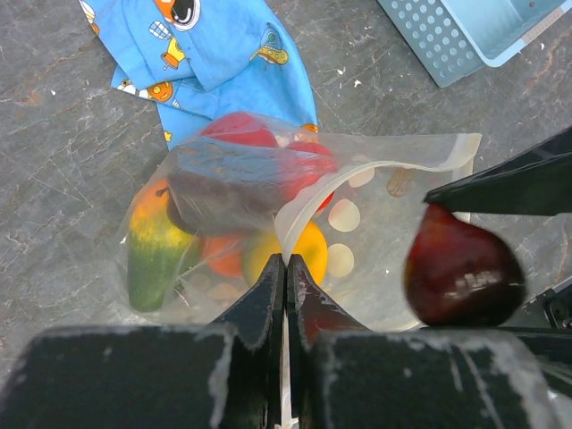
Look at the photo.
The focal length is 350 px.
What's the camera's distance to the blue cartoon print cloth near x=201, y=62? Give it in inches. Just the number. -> 13.9
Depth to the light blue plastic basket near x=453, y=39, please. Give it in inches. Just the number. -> 15.4
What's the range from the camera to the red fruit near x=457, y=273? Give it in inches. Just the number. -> 5.6
